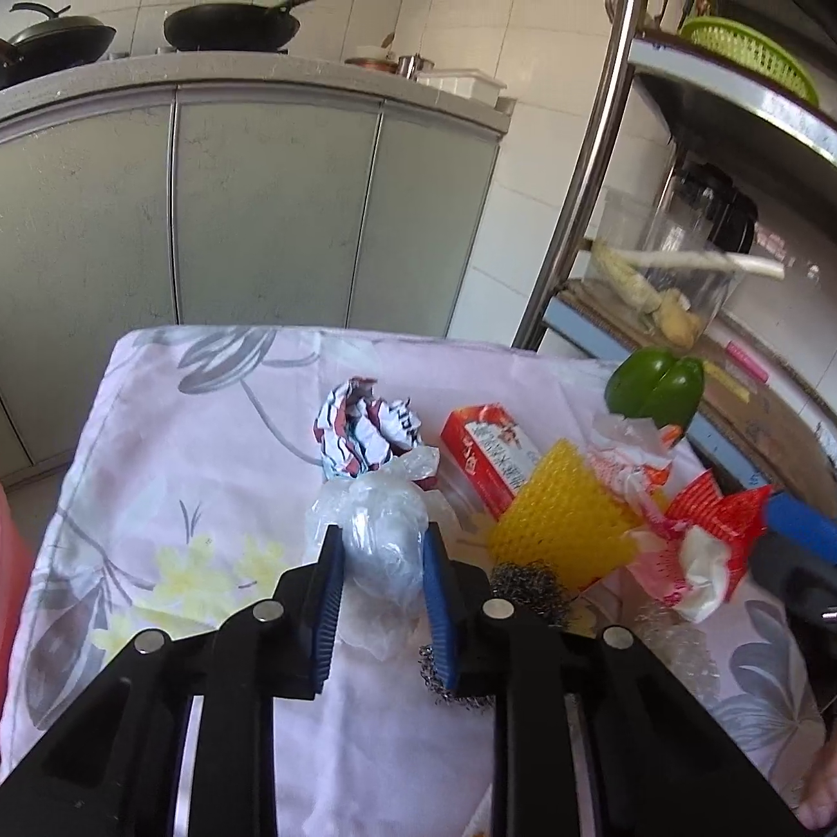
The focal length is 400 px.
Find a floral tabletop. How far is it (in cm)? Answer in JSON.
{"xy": [162, 451], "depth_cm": 20.9}
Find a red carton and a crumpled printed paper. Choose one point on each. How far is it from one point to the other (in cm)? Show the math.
Red carton: at (484, 451), depth ≈ 22.7 cm
Crumpled printed paper: at (365, 429), depth ≈ 19.0 cm
Offset across the image ≈ 6.8 cm
Depth offset = 22.7 - 19.0 = 3.7 cm
Total distance = √(offset across the image² + depth offset²) = √(6.8² + 3.7²) = 7.7 cm
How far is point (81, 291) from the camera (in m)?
0.488
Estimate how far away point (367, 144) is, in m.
0.623
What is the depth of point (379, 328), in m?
1.002
